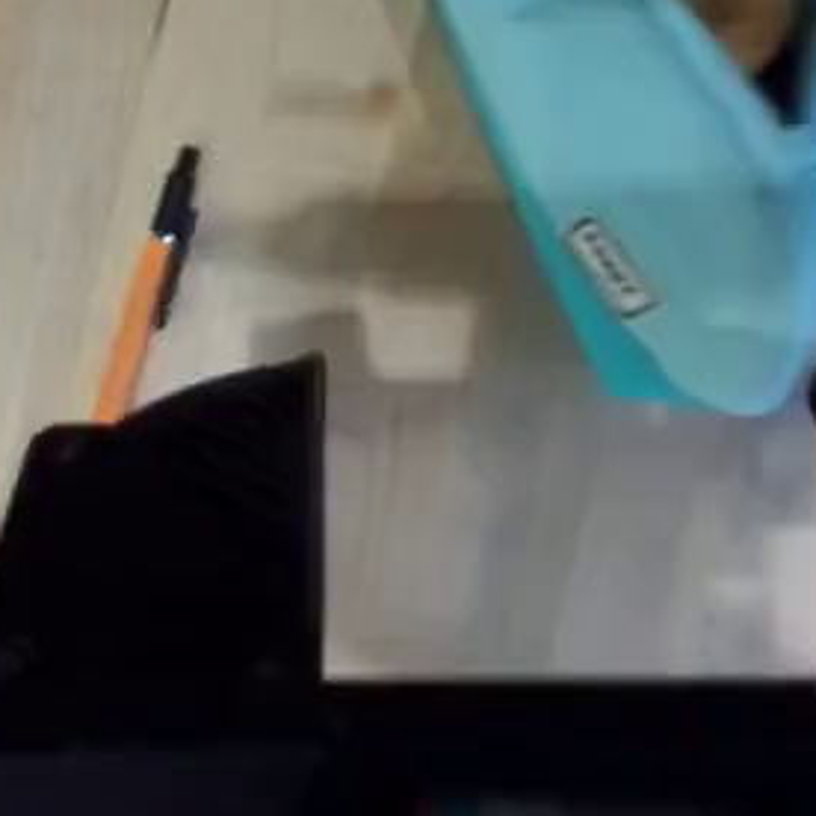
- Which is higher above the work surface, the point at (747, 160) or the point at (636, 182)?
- the point at (747, 160)
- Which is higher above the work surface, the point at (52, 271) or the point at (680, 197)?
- the point at (680, 197)
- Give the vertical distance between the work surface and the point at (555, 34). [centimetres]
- 6.7 cm
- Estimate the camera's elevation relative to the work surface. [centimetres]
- 36.9 cm
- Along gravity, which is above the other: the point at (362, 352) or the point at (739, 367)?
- the point at (739, 367)
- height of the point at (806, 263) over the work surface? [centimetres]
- 8.3 cm
